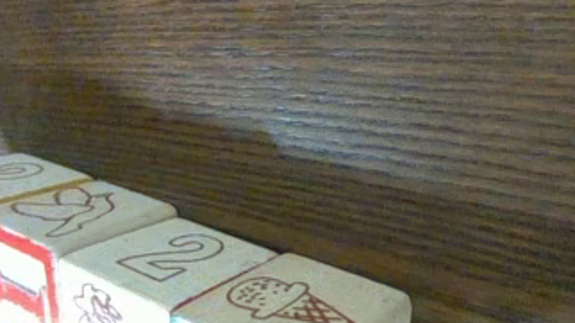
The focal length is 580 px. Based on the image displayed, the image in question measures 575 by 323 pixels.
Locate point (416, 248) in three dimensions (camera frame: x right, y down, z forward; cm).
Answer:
(2.3, 1.6, 10.0)

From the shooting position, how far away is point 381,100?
9.9 cm

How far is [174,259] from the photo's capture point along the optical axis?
11.4cm

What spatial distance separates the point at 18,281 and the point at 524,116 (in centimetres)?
10.4

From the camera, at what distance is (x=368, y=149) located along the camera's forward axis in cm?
10.3

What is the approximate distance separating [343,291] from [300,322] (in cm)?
1.2

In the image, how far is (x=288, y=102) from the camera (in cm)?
11.2

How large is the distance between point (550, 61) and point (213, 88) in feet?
0.22

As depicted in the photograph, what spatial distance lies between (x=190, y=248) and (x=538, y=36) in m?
0.08

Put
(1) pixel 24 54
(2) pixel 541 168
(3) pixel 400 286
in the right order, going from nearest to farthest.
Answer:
(2) pixel 541 168 < (3) pixel 400 286 < (1) pixel 24 54

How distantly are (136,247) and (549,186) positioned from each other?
0.259 ft

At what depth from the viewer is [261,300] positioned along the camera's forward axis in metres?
0.10

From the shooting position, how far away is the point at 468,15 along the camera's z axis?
86 millimetres

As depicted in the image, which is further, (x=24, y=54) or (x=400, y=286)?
(x=24, y=54)

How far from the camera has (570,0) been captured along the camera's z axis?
0.251 feet

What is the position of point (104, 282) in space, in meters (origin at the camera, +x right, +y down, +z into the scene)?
(-0.032, 0.021, 0.107)

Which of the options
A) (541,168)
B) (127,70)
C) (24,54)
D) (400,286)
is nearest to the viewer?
(541,168)

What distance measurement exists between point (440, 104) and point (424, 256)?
27 mm

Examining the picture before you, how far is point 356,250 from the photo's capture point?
0.11m

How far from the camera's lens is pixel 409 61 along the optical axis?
0.09m

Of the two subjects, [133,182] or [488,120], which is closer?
[488,120]

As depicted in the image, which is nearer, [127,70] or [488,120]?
[488,120]

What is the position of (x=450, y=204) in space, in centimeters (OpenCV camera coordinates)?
(2.7, 0.7, 9.4)
